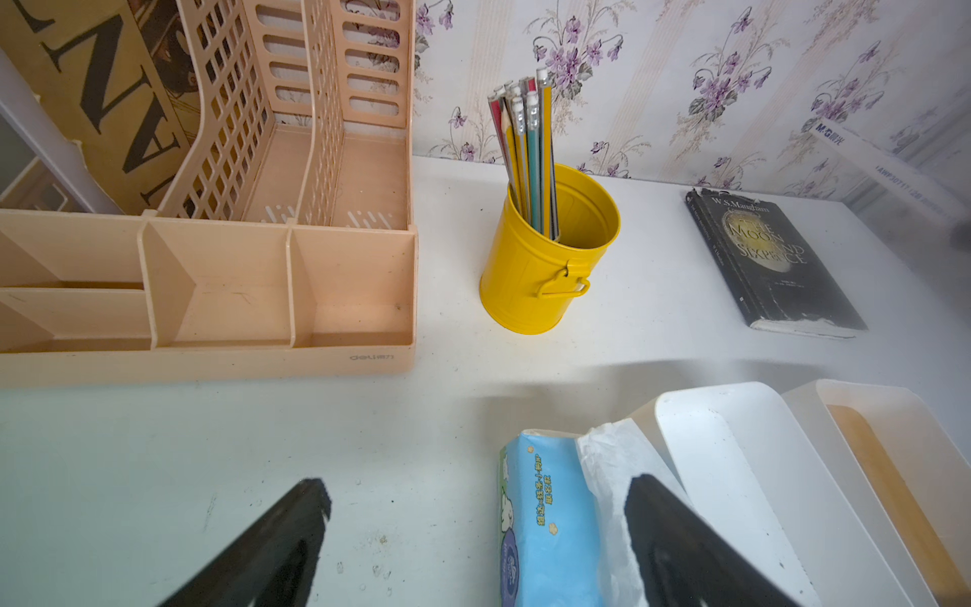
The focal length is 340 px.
Suppose a toy car drives from the peach desk organizer at pixel (163, 296) straight to the photo's left side. Does it have to cross the middle of the photo? no
What sign is the peach desk organizer at pixel (163, 296)'s horizontal offset from centre if rightward counts as positive, positive or negative? negative
